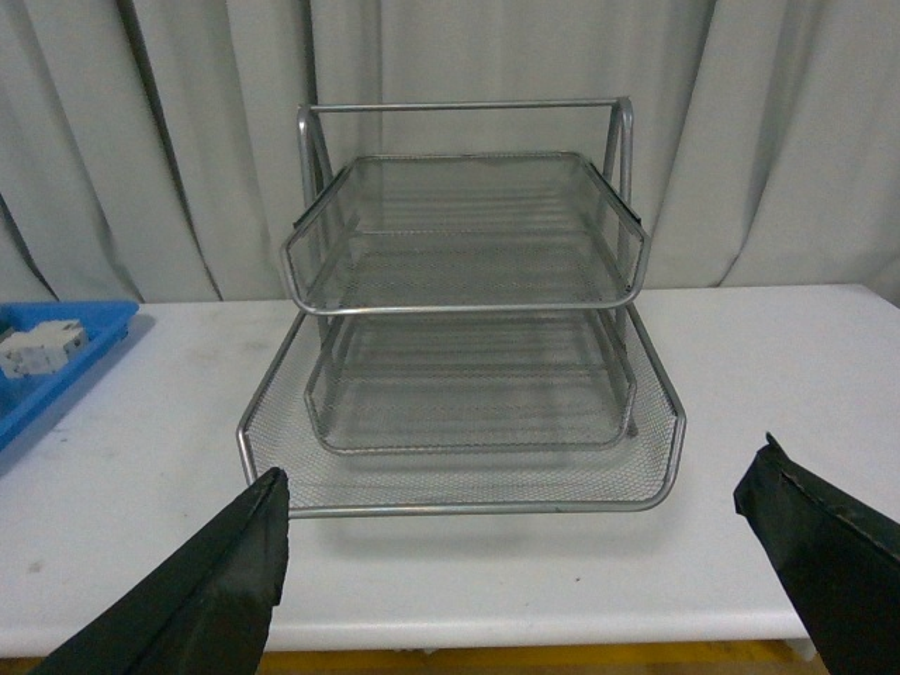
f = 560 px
<question>Looking at this frame, how far are the fingertips from the rack at <464, 301>? I need it in cm. No need to be exact.</question>
<answer>30 centimeters</answer>
